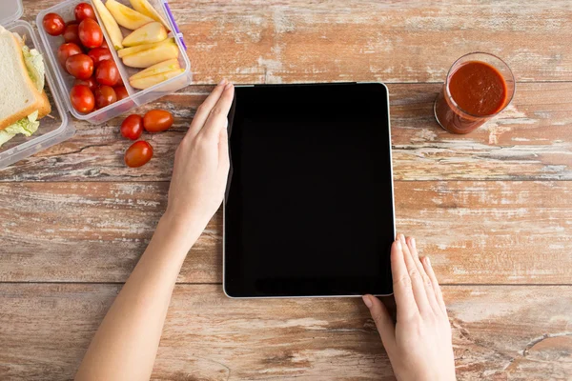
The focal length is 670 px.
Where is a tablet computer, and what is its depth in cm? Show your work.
Location: (309, 191)
Endpoints: (301, 294), (316, 85)
Size in pixels = √((316 − 301)² + (294 − 85)²) = 210 px
Actual size ≈ 23.4 cm
Distance from the camera = focal length × actual size ÷ size in pixels = 670 × 23.4 ÷ 210 = 74.7 cm
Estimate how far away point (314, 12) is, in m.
0.794
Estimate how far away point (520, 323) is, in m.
0.745
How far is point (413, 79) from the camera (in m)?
0.782
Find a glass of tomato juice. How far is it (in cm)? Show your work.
Location: (474, 92)
Endpoints: (441, 126), (503, 61)
Size in pixels = √((503 − 441)² + (126 − 61)²) = 90 px
Actual size ≈ 9.6 cm
Distance from the camera = focal length × actual size ÷ size in pixels = 670 × 9.6 ÷ 90 = 71.5 cm
